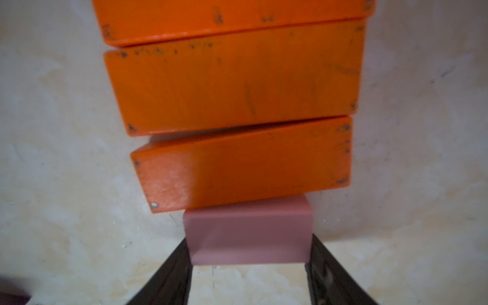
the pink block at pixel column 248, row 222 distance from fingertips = 1.1 in
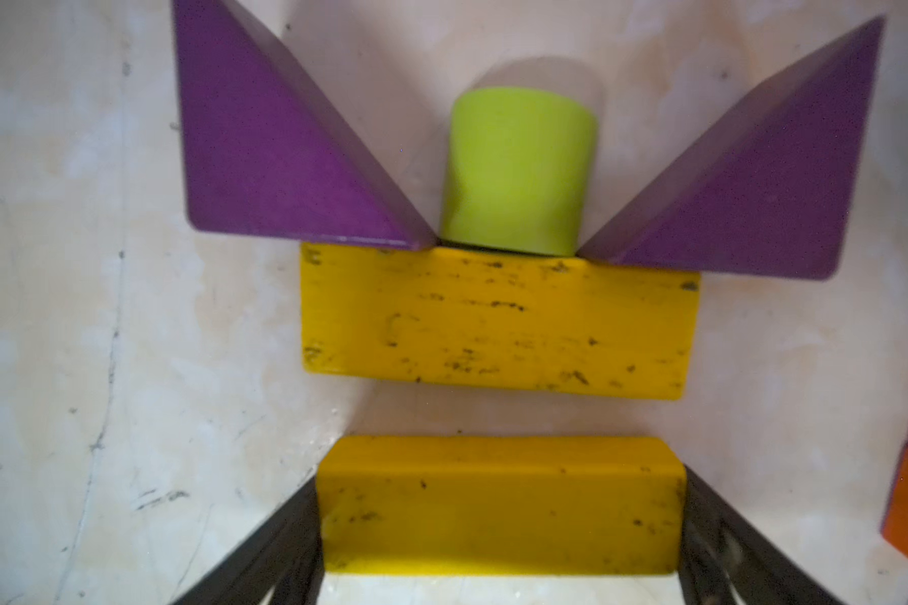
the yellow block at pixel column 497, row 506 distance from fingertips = 0.6 in
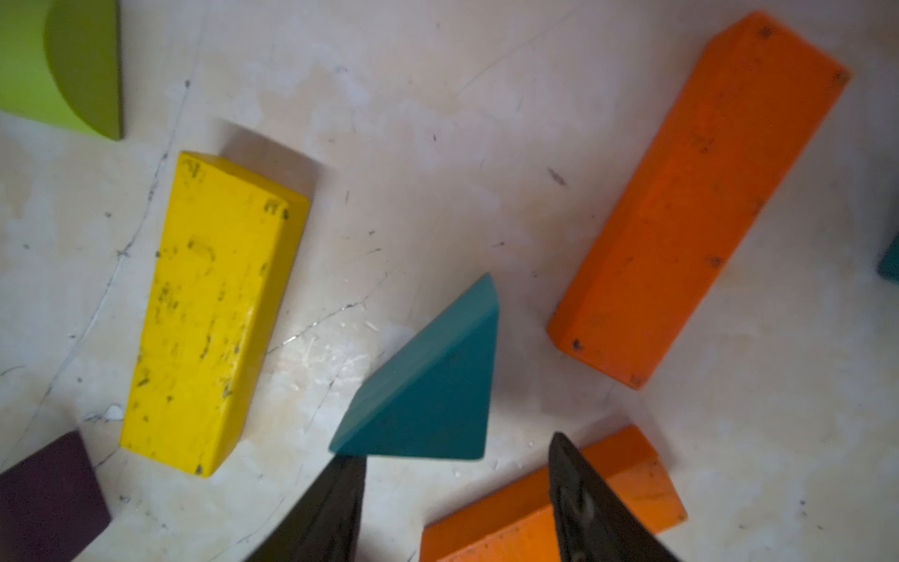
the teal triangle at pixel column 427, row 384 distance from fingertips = 1.2 in
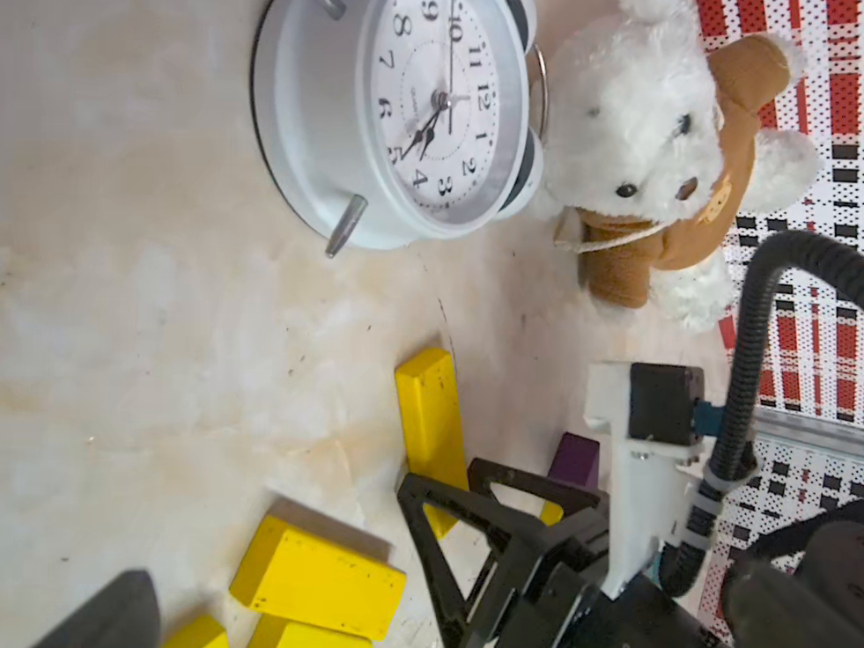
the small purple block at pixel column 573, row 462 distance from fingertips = 13.9 in
